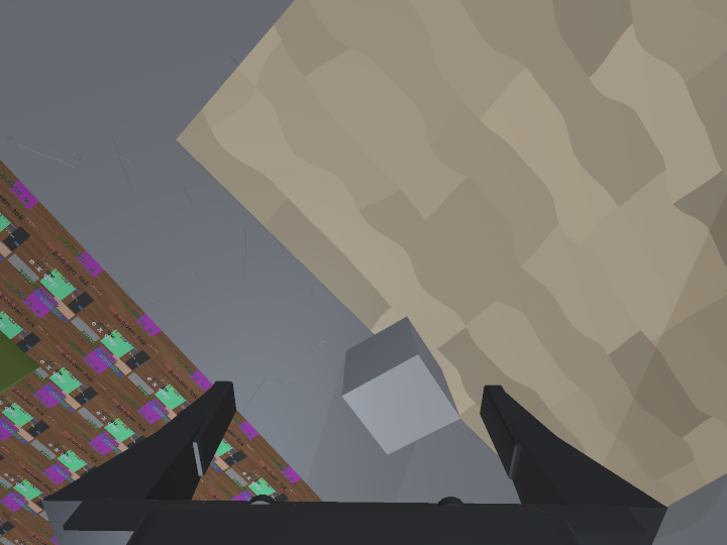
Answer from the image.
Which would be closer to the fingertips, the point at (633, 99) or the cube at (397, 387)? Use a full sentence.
Between the point at (633, 99) and the cube at (397, 387), the closer to the fingers is the cube at (397, 387).
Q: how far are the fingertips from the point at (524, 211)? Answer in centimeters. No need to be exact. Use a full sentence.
Measured at the fingertips, my distance to the point at (524, 211) is 14 centimeters.
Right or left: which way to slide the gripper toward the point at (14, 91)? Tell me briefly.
The point at (14, 91) lies to the gripper's left.
